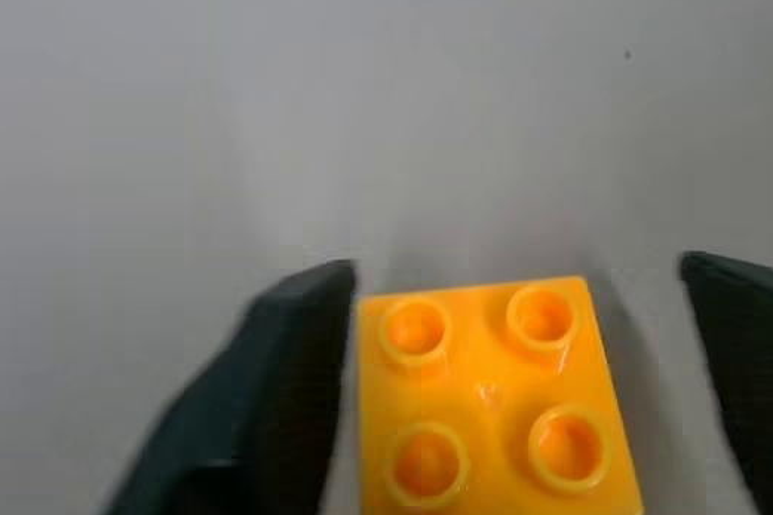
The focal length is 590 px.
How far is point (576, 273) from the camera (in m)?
0.127
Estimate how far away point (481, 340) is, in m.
0.090
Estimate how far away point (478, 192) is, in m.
0.140
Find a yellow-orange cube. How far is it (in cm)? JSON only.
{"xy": [496, 453], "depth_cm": 8.1}
